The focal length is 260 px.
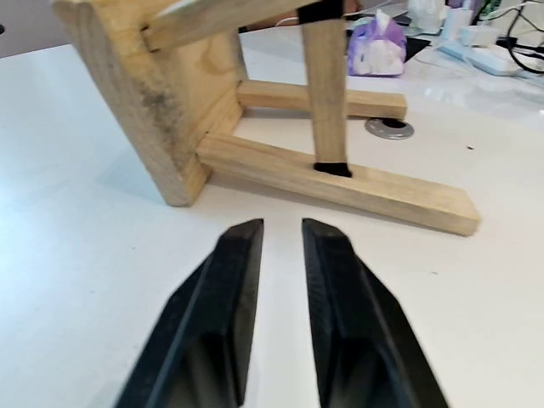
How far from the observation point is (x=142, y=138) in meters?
0.179

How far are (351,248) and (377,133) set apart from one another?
28.5 centimetres

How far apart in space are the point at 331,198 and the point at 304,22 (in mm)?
118

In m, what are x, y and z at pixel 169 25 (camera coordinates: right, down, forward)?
(-0.062, -0.112, 0.151)

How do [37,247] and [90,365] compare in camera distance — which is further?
[37,247]

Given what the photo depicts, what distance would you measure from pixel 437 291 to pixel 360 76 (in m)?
0.438

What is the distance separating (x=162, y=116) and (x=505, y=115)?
450 millimetres

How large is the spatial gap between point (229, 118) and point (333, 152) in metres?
0.160

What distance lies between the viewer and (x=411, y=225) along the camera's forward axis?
0.674ft

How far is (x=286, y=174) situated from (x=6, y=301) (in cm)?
20.7

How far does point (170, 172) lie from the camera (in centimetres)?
19.6

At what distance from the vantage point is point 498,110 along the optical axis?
372 mm

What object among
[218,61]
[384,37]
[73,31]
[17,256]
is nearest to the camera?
[73,31]

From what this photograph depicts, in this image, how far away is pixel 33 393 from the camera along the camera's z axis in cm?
12.9

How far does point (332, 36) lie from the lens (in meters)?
0.153

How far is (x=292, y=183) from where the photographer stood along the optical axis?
8.26 inches

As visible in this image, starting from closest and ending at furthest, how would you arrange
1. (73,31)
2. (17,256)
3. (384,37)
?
(73,31) → (17,256) → (384,37)

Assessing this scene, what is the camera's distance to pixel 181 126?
19.9 centimetres

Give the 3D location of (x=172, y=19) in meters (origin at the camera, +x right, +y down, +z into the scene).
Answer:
(-0.060, -0.115, 0.149)

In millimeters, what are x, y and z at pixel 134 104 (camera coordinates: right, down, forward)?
(-88, -71, 161)

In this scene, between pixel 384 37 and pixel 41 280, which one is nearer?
pixel 41 280

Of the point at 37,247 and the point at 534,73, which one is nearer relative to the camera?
the point at 37,247

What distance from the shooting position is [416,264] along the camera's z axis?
7.08 inches
